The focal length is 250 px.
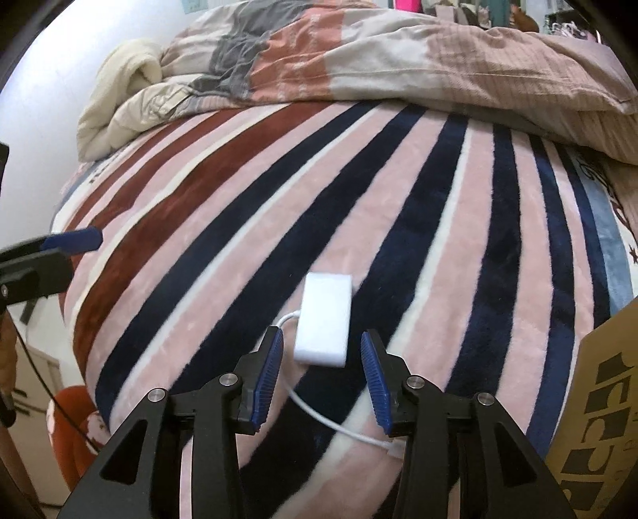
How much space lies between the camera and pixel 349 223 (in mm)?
176

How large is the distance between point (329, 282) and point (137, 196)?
29.7cm

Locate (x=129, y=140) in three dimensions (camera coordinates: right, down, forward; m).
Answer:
(-0.486, -0.340, 0.425)

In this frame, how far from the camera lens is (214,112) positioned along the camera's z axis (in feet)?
1.23

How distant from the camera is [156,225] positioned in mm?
210

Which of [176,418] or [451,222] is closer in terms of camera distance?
[176,418]

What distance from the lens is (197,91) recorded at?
38.4cm

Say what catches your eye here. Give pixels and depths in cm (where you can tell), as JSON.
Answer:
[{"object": "thin white cable", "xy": [339, 427]}, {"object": "striped blanket", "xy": [398, 191], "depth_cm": 18.9}, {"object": "small white adapter box", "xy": [325, 319], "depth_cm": 12.7}]

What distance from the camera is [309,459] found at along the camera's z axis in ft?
0.33

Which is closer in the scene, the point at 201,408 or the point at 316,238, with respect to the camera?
the point at 201,408

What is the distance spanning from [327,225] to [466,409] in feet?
0.48

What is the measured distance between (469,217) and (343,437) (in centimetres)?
17.8

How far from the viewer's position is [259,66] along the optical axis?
31.8 centimetres

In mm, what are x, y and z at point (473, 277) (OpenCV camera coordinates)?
(103, 3, 140)

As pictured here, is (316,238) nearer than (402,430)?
No

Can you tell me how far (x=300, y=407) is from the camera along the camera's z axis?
116mm

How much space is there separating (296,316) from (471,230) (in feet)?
0.47

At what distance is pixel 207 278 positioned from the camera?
6.56 inches
